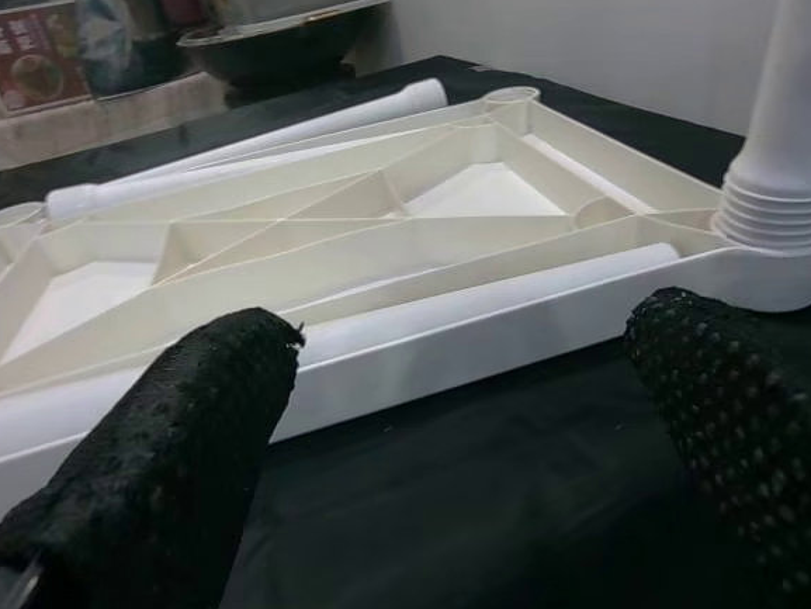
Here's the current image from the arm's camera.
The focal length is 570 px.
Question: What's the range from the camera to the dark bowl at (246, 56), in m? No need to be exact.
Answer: 0.89 m

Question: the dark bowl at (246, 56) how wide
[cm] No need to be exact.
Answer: 9 cm

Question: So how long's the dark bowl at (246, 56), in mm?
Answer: 259 mm

